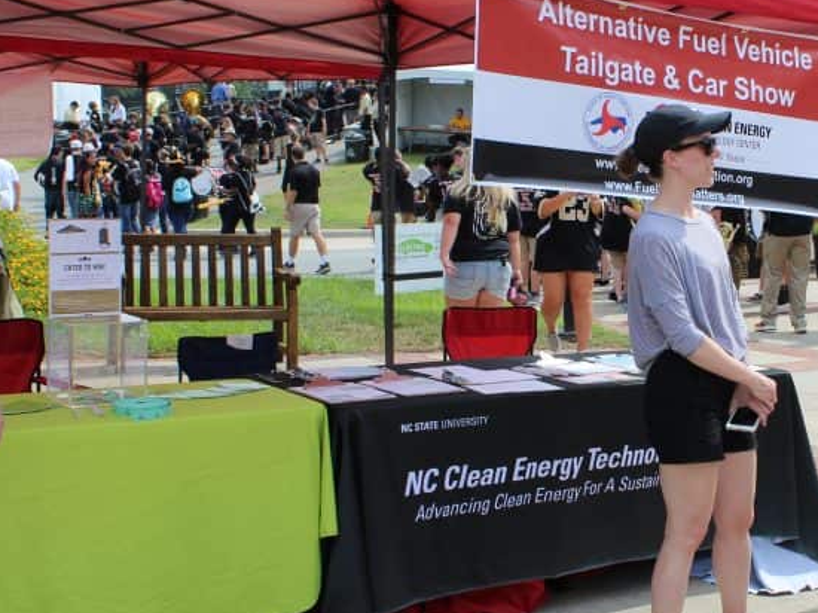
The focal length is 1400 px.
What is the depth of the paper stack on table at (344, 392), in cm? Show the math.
Edge pixels: (295, 390), (394, 395)
Real size ≈ 37.3 cm
Apparent size = √((394 − 295)² + (395 − 390)²) = 99 px
Depth = focal length × real size ÷ apparent size = 1400 × 37.3 ÷ 99 = 527.5 cm
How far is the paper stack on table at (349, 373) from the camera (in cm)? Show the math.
Edge pixels: (316, 374), (382, 373)
Real size ≈ 27.3 cm
Apparent size = √((382 − 316)² + (374 − 373)²) = 66 px
Depth = focal length × real size ÷ apparent size = 1400 × 27.3 ÷ 66 = 579.1 cm
